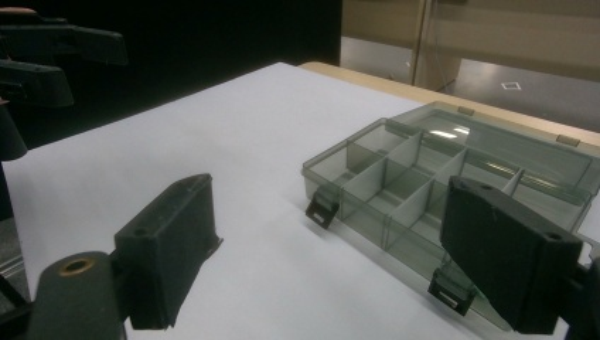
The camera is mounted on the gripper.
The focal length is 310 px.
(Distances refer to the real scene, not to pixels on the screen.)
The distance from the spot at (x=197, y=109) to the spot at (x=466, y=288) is 0.439 metres.
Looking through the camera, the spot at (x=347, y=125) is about 0.422 metres away.
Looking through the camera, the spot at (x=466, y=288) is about 0.192 metres away.
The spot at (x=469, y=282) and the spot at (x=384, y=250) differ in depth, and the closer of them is the spot at (x=469, y=282).
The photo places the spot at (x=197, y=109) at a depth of 0.494 metres.
